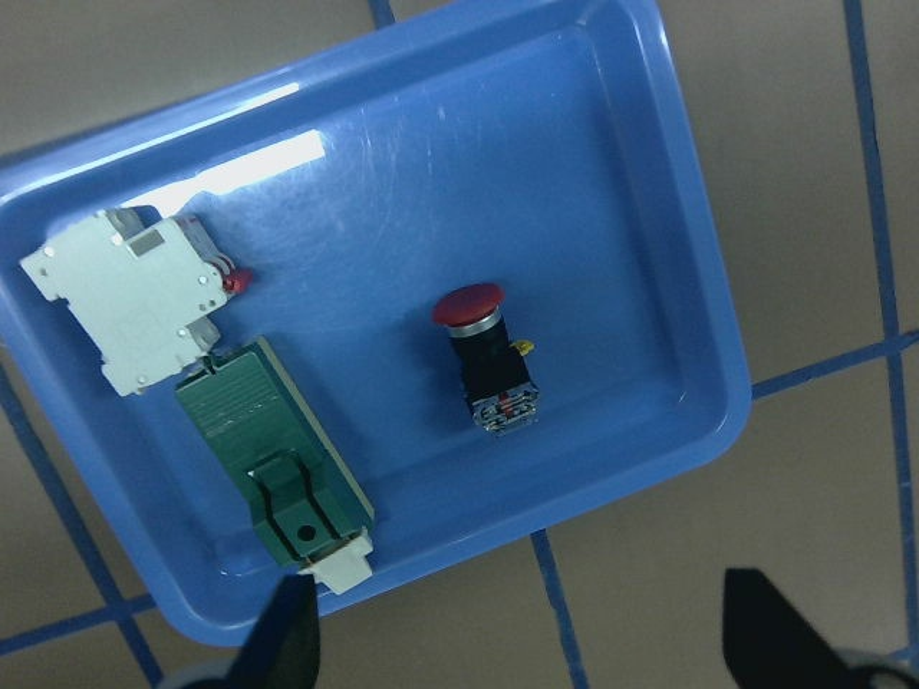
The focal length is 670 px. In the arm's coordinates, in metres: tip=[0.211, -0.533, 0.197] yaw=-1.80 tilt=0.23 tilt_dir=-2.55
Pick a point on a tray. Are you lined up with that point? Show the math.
Tray: pixel (480, 142)
Going straight down, the gripper lands at: (421, 352)
Error right in the image ≈ 0.034 m
Error up in the image ≈ 0.109 m
Image right, in the arm's axes = (cos(yaw), sin(yaw)) = (cos(-1.80), sin(-1.80)) = (-0.227, -0.974)
Image up, in the arm's axes = (-sin(yaw), cos(yaw)) = (0.974, -0.227)
Move = error right × image right + error up × image up = 0.034 × (-0.227, -0.974) + 0.109 × (0.974, -0.227) = (0.098, -0.058) m
New position = tip + move = (0.211, -0.533) + (0.098, -0.058) = (0.309, -0.591) m
Length of the move = √(0.098² + (-0.058)²) = 0.114 m
Lined up (within 0.02 m)? 0.114 ≥ 0.02, so no
